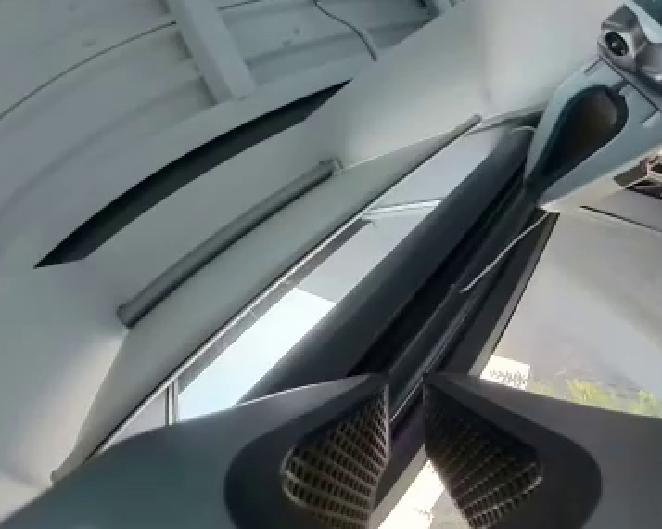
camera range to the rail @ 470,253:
224 mm
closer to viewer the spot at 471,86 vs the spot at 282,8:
the spot at 471,86
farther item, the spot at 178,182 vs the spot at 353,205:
the spot at 178,182
